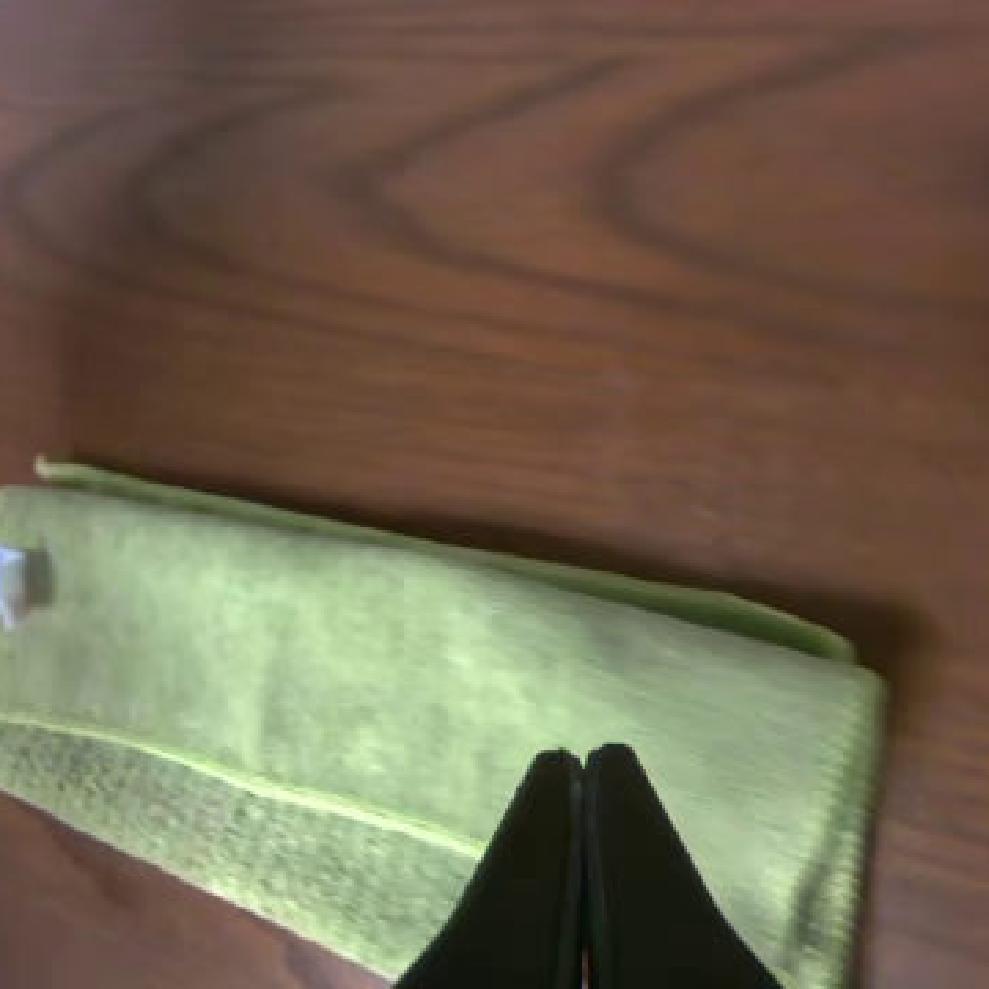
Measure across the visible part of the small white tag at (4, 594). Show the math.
Real size ≈ 2.8 cm
Edges: (4, 548), (4, 627)
Size in pixels = 627 - 548 = 79 px
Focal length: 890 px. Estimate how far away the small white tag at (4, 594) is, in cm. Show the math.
Depth = focal length · real size / size in pixels = 890 · 2.8 / 79 = 31.5 cm
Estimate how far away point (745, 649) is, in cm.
21.1
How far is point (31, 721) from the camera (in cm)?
30.0
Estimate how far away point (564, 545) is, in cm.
24.2
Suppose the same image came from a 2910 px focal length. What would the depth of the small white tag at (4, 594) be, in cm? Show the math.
Depth = focal length · real size / size in pixels = 2910 · 2.8 / 79 = 103.1 cm
